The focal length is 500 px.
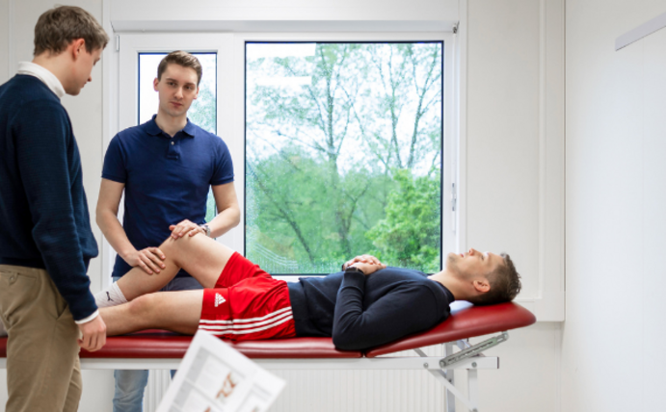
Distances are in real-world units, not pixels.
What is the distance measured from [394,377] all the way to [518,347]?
634mm

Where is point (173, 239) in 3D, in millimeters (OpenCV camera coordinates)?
(-553, 116, 1738)

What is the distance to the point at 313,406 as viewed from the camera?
240cm

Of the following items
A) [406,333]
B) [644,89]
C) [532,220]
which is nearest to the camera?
[406,333]

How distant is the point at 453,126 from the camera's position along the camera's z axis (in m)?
2.57

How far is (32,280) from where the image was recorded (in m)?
1.16

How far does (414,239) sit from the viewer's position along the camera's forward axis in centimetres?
264

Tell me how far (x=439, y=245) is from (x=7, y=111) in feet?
6.70

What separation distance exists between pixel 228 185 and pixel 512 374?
1.66 m

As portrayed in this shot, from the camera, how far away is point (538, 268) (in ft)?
8.02

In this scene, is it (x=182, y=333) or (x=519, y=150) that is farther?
(x=519, y=150)

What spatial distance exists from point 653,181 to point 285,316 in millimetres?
1368

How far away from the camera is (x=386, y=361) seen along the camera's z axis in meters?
1.50

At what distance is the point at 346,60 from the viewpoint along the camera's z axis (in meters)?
2.62

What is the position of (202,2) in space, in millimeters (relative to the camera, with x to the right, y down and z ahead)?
(-638, -1000, 2451)

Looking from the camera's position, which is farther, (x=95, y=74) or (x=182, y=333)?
(x=95, y=74)

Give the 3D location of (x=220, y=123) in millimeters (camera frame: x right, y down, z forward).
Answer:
(-571, -417, 2531)

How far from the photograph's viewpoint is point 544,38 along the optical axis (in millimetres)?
2418

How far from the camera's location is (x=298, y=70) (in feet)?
8.58

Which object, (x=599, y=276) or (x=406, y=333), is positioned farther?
(x=599, y=276)

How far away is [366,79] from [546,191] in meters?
1.06

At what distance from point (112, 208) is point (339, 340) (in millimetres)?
1021

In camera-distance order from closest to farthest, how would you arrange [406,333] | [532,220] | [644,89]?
[406,333], [644,89], [532,220]
